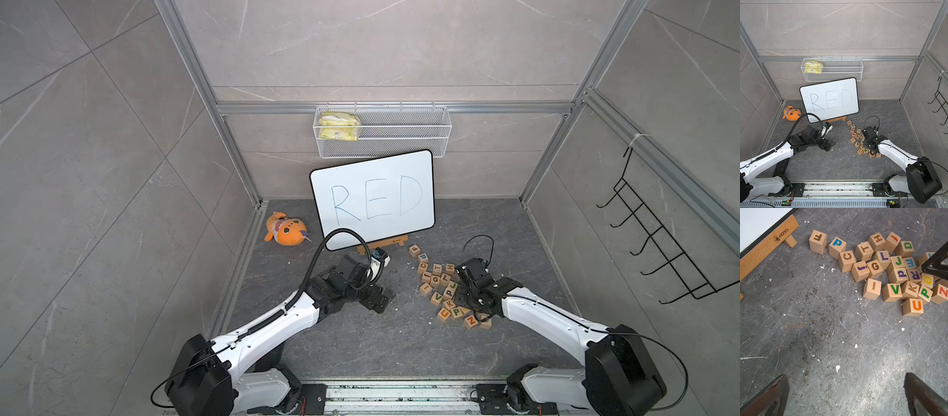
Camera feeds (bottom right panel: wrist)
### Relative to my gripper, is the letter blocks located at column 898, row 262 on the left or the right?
Right, that's it.

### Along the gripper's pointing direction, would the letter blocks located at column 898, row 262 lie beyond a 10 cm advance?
Yes.

